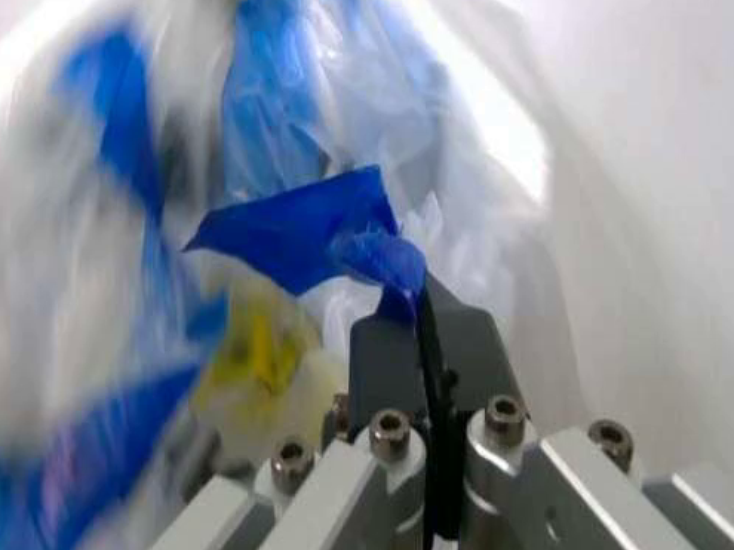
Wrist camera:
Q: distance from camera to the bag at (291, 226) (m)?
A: From where the picture was taken, the bag at (291, 226) is about 0.144 m away.
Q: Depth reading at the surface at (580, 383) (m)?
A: The depth of the surface at (580, 383) is 0.255 m.
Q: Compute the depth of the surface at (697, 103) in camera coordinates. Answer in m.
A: In this image, the depth of the surface at (697, 103) is roughly 0.224 m.
